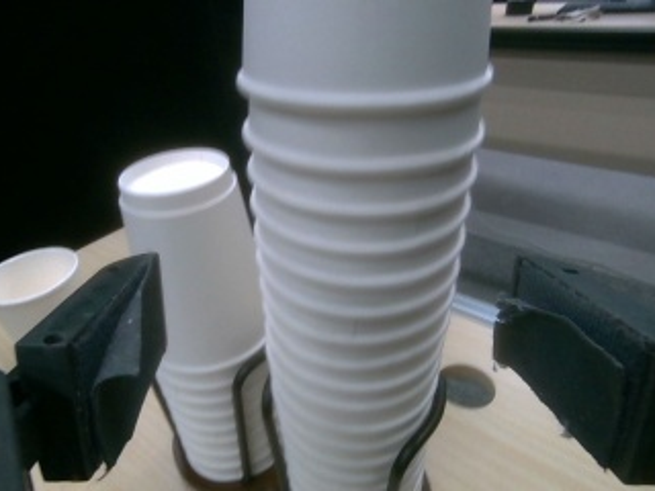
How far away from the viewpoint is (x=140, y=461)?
348mm

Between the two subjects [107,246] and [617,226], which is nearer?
[107,246]

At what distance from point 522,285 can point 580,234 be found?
1.94 metres

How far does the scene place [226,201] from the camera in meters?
0.23

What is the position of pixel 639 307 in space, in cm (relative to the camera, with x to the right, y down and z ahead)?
(5.0, 1.0, 7.5)

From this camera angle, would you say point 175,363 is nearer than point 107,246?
Yes

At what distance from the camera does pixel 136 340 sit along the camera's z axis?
0.243ft

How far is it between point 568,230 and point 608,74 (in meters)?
0.64

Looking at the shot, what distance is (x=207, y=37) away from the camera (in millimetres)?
1072

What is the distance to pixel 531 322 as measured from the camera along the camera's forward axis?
89mm

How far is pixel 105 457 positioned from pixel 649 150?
1.71 m

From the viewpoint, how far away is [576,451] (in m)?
0.34

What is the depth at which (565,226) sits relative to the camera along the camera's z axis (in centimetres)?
184.1

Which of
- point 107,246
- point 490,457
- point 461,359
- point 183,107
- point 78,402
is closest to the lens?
point 78,402

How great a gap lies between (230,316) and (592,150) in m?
1.60

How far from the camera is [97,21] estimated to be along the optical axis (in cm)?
88.2

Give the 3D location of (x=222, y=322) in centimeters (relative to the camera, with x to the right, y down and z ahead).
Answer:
(-5.9, 4.2, 24.2)
